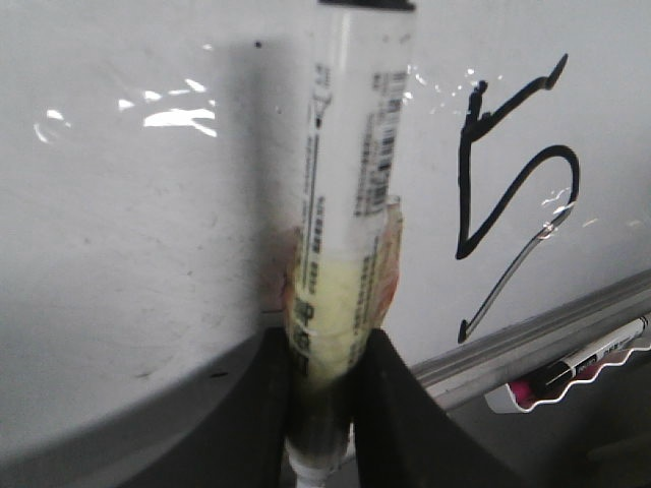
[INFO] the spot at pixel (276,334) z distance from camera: 11 cm
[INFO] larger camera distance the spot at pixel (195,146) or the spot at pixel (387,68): The spot at pixel (195,146)
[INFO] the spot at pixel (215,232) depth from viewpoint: 11 cm
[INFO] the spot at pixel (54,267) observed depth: 10 cm
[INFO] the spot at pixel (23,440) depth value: 10 cm
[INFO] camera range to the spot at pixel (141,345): 11 cm
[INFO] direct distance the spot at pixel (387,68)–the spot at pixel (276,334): 6 cm
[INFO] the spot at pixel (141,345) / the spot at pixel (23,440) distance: 3 cm
